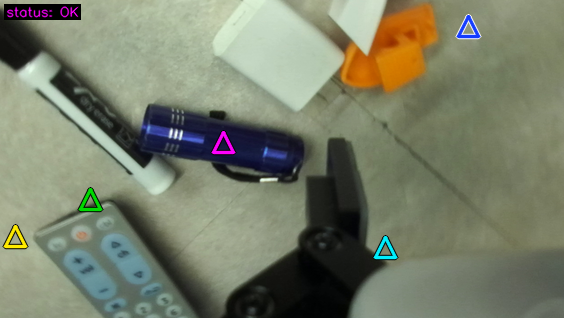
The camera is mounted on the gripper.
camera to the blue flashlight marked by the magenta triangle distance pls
around 24.3 cm
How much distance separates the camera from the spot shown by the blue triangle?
around 26.4 cm
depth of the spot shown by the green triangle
around 27.3 cm
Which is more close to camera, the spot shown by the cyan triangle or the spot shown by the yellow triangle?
the spot shown by the yellow triangle
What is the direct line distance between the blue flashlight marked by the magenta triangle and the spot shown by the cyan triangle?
around 17.0 cm
